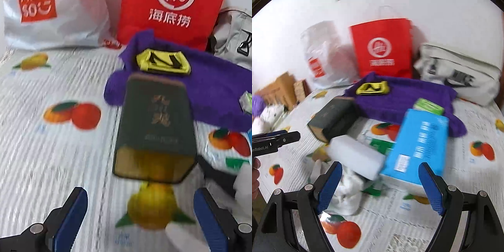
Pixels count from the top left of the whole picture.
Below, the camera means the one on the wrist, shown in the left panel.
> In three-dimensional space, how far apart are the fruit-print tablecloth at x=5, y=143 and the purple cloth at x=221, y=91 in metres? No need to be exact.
0.40 m
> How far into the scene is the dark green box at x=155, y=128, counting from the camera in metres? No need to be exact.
0.18 m
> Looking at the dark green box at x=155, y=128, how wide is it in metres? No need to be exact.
0.08 m
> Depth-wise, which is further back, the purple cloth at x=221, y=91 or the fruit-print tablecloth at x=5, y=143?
the purple cloth
